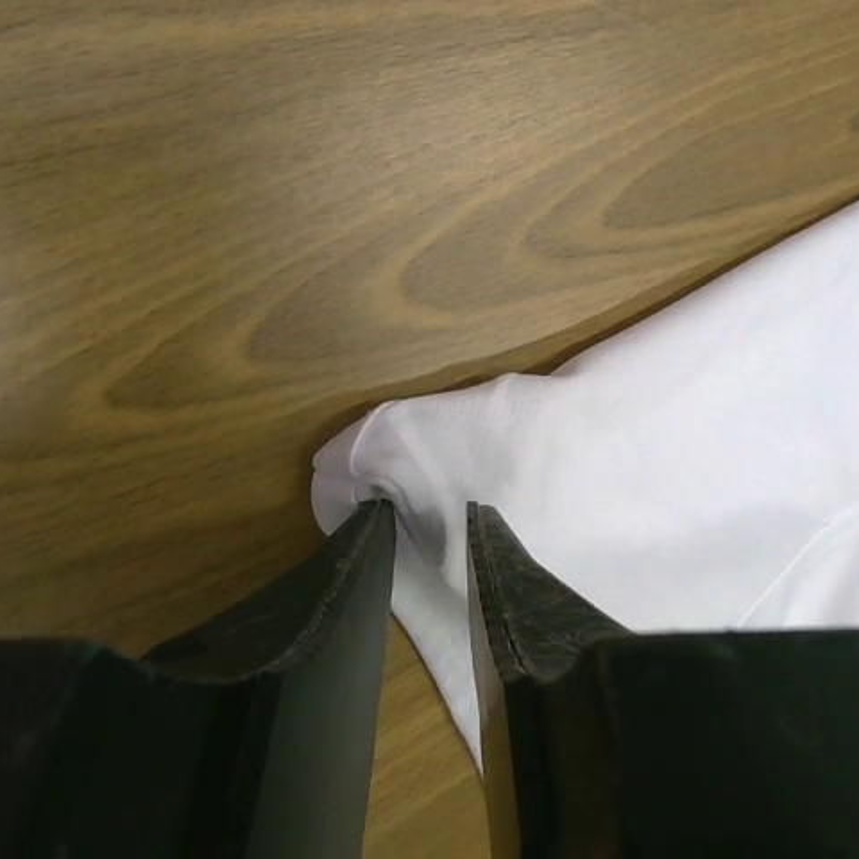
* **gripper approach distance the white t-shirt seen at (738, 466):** 4 cm.
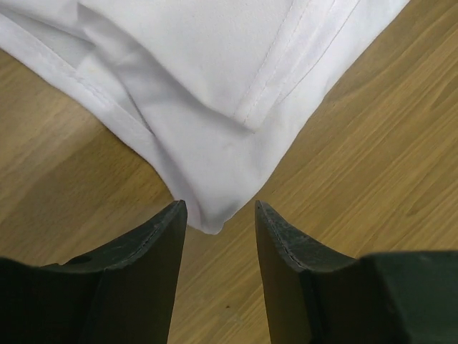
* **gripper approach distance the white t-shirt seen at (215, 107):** 4 cm.
